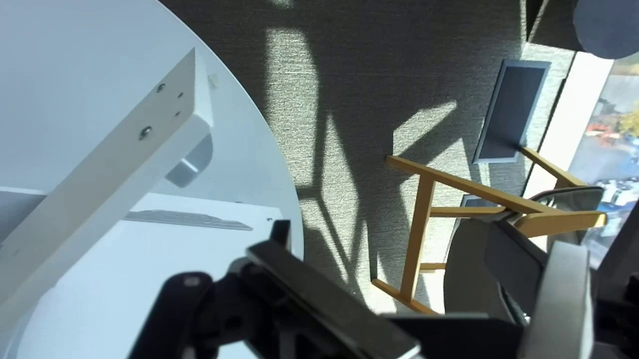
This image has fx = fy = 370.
Operator: Roughly how far is the chair located at column 419, row 230 from the spot at pixel column 356, row 92 in the actual scene? No need to be exact.
Robot: Estimated: 56 centimetres.
Operator: Which is closer to the camera if you compare the chair located at column 419, row 230 and the spot at pixel column 138, row 238?
Robot: Pretty sure it's the spot at pixel column 138, row 238.
Operator: What's the spatial distance between the spot at pixel column 571, row 71 and the spot at pixel column 464, row 87? No need to be exact.
Robot: ~46 centimetres
